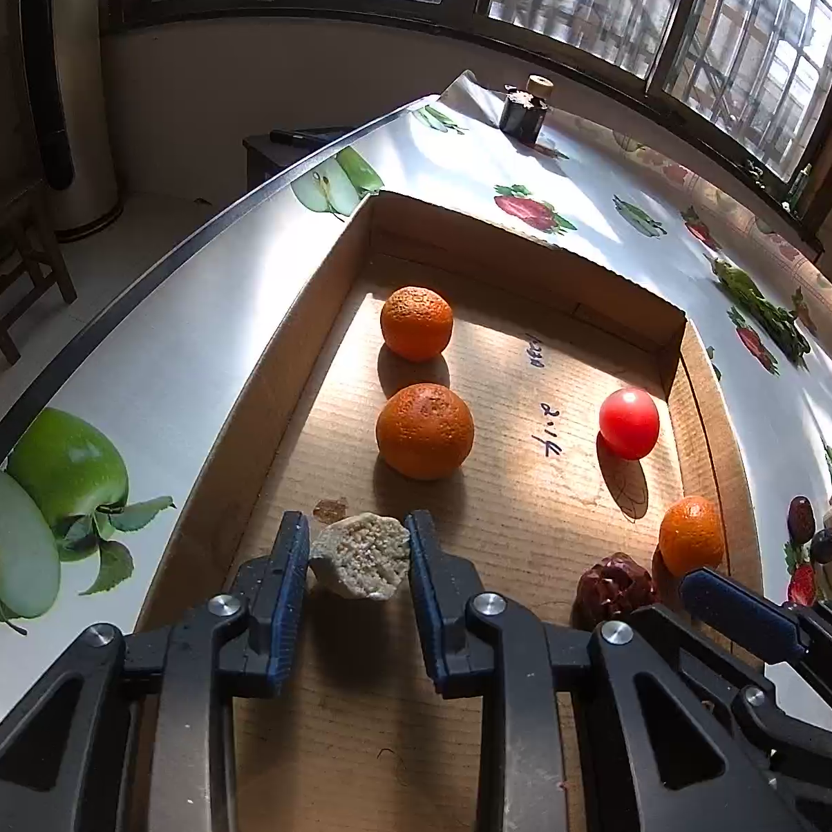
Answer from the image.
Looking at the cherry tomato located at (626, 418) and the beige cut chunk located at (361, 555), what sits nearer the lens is the beige cut chunk.
